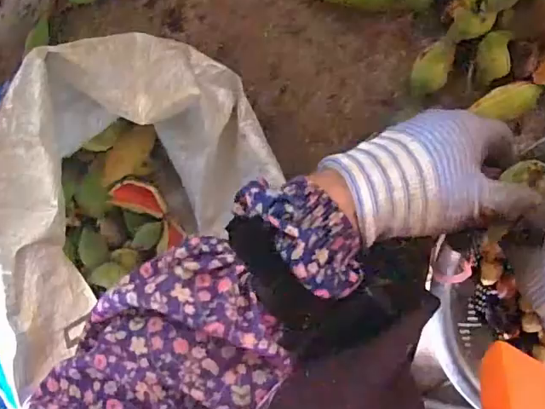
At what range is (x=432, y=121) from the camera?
0.29 m

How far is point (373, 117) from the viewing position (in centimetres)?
44.9

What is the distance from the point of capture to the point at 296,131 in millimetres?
479

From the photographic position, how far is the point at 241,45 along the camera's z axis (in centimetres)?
46.2

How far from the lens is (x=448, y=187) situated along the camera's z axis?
10.27 inches

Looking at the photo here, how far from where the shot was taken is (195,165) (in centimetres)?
43.9
